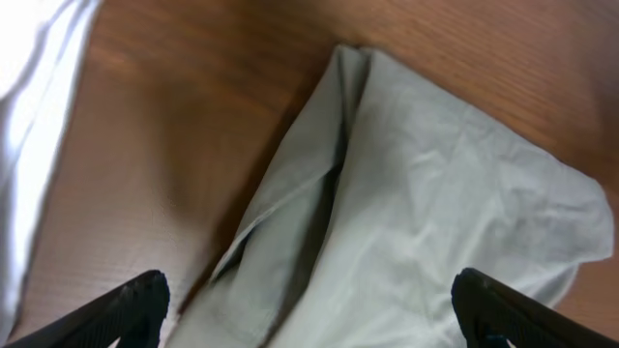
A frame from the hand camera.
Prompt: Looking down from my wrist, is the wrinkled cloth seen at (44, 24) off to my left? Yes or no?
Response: yes

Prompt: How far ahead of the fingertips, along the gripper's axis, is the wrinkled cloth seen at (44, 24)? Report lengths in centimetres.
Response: Approx. 10 cm.

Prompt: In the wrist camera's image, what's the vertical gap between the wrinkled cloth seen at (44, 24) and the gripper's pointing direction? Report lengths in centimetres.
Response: Shift 7 cm up to line up.

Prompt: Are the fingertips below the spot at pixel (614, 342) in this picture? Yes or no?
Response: No.

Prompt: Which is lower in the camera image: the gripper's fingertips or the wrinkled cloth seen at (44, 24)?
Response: The gripper's fingertips are lower in the camera image.

